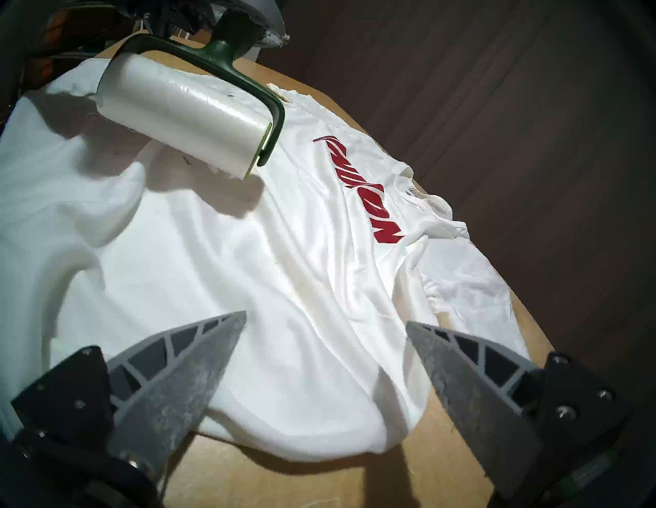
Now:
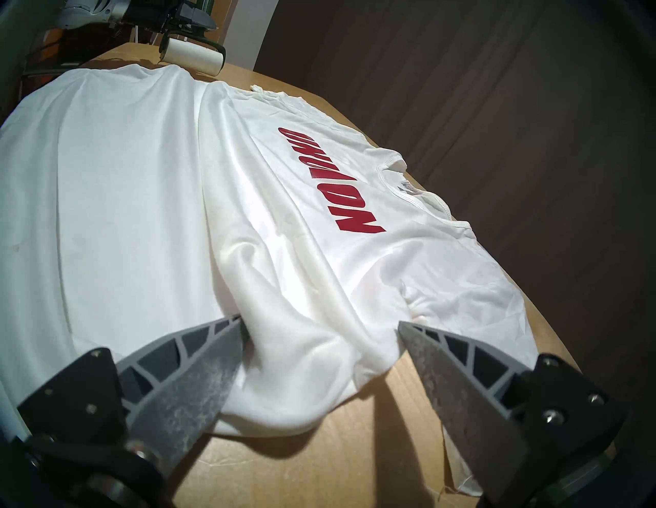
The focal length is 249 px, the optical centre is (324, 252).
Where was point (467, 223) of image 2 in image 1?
[463, 224]
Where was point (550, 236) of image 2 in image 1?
[536, 237]
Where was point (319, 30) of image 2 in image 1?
[322, 25]
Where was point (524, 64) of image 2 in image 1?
[522, 73]
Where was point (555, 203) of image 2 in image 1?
[543, 207]
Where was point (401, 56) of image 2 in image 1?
[403, 57]
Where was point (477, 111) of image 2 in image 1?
[473, 116]
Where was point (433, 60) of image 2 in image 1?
[434, 63]
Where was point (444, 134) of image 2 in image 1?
[441, 136]
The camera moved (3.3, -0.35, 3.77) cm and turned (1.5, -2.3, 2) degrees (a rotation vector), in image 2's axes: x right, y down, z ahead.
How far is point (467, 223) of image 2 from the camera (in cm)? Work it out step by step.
Same point in image 1: (463, 224)
Lens distortion: small
With the camera's turn undone = (463, 224) rotated by (-1.5, 2.3, -2) degrees = (475, 225)
Parallax in x = 475 - 467 = 8 px, too small to triangulate
Depth ≈ 34.6 cm
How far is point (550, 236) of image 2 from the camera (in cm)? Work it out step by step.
Same point in image 1: (536, 237)
Lens distortion: too large to triangulate
Depth ≈ 72.7 cm
